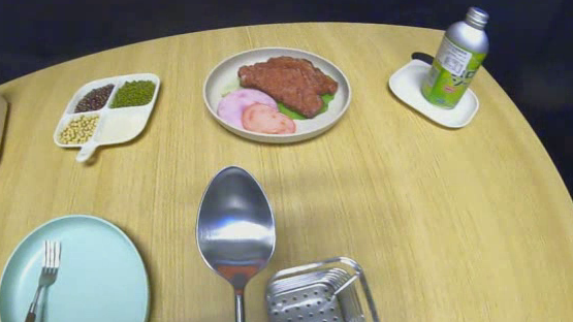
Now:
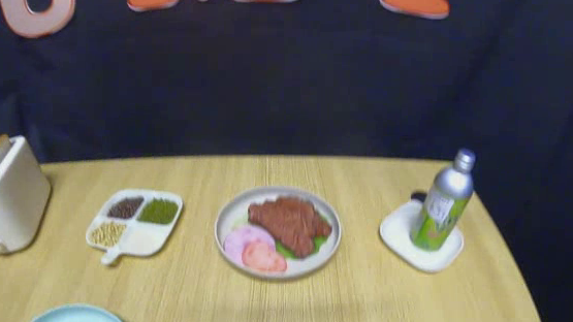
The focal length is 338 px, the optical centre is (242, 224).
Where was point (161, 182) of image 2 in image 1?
[131, 65]
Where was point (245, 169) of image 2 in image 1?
[224, 39]
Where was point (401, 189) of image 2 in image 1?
[399, 50]
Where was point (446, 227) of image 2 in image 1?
[463, 82]
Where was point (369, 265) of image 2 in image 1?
[386, 122]
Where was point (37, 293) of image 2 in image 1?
[14, 217]
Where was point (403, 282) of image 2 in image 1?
[426, 138]
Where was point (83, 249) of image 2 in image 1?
[53, 154]
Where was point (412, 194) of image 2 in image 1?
[412, 54]
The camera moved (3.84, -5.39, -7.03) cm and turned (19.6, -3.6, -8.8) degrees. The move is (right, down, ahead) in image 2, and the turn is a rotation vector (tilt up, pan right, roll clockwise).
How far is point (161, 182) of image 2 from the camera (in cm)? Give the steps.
Same point in image 1: (131, 65)
Lens distortion: too large to triangulate
Depth ~ 71.6 cm
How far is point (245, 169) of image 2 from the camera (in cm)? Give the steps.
Same point in image 1: (224, 39)
Lens distortion: too large to triangulate
Depth ~ 73.1 cm
